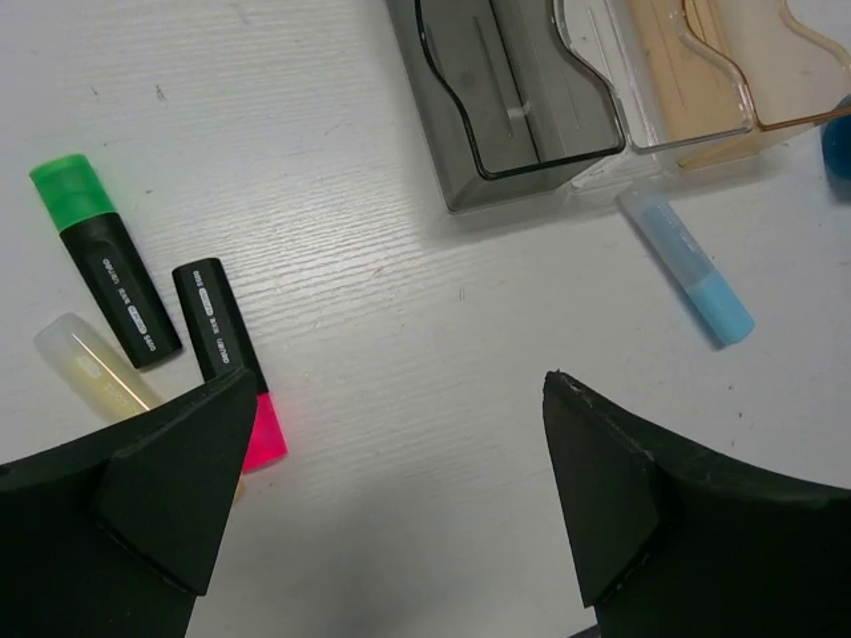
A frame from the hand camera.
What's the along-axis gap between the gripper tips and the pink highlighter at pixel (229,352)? 67 mm ahead.
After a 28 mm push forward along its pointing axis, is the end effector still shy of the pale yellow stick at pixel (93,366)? Yes.
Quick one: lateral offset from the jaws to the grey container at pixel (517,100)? 66 mm to the right to line up with the grey container at pixel (517,100).
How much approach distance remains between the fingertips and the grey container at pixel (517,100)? 224 mm more.
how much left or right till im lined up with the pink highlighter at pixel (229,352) Roughly 85 mm to the left for the pink highlighter at pixel (229,352).
